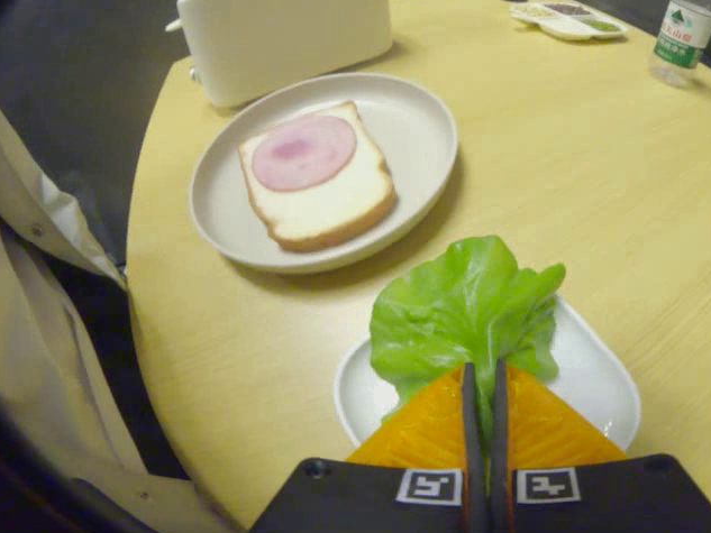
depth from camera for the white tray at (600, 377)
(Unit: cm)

The white tray at (600, 377) sits 14.6 centimeters from the camera.

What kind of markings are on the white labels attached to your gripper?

The labels have black-and-white square marker patterns on them.

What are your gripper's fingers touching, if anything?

They are closed on a green lettuce leaf over a small white dish.

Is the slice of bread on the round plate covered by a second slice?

No, it is open-faced, with just a round pink slice of meat on top.

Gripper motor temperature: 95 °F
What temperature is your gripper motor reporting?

My gripper motor is reporting 95 °F.

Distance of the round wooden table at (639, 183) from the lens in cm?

From where the picture was taken, the round wooden table at (639, 183) is about 21.3 centimeters away.

